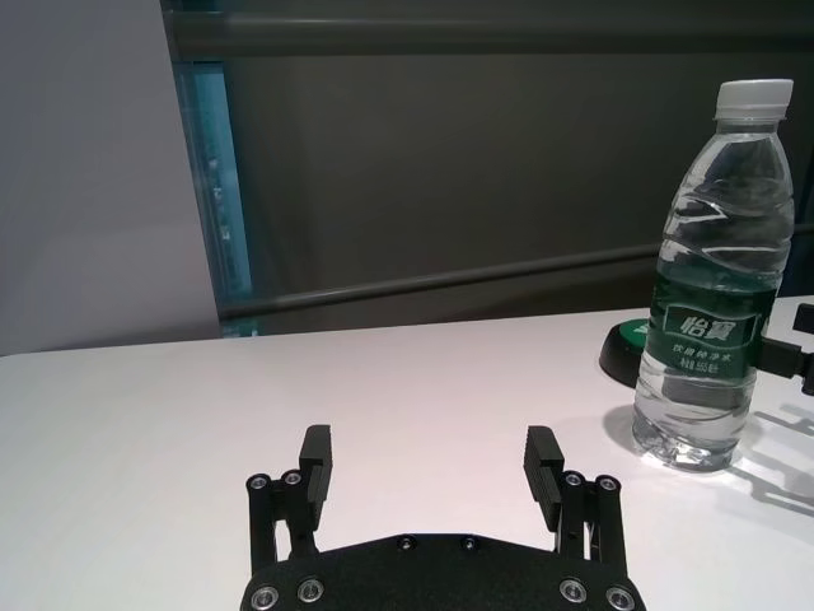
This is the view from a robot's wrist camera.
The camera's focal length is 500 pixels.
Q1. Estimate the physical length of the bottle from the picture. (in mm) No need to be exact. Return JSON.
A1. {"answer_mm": 230}

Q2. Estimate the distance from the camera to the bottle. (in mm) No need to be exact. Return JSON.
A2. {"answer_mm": 276}

